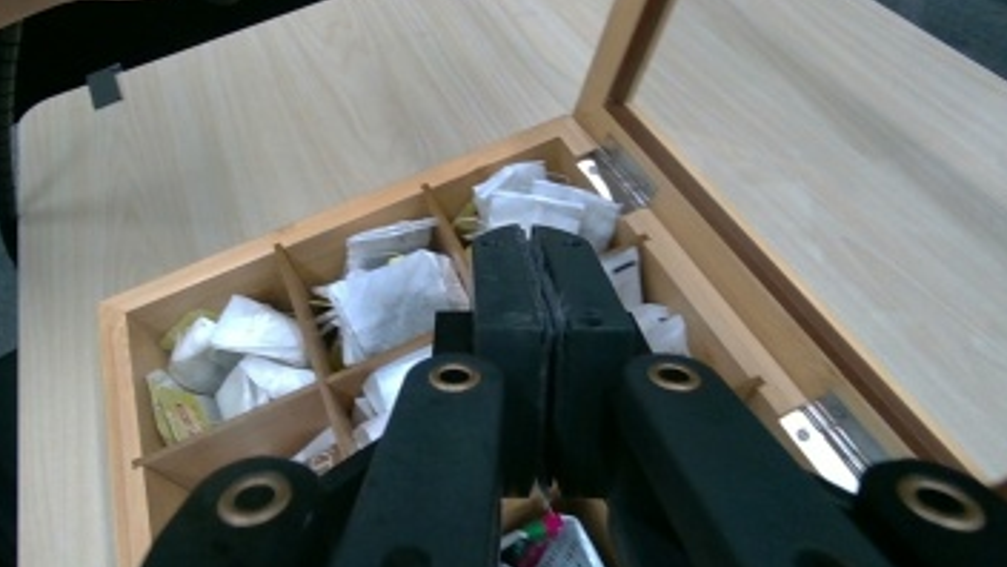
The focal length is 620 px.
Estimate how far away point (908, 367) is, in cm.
28.6
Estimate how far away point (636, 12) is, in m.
0.251
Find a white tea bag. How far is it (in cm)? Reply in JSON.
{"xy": [256, 327], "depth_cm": 25.5}
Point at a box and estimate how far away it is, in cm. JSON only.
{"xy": [765, 336], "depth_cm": 22.2}
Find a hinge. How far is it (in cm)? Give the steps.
Pixel: (613, 170)
Edge pixels: (600, 194), (635, 165)
Span in pixels = sqrt((635 - 600)**2 + (194 - 165)**2) = 45 px
Actual span ~ 2.0 cm
Depth = focal length * actual span / span in pixels = 620 * 2.0 / 45 = 27.6 cm
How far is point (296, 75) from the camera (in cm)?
45.8
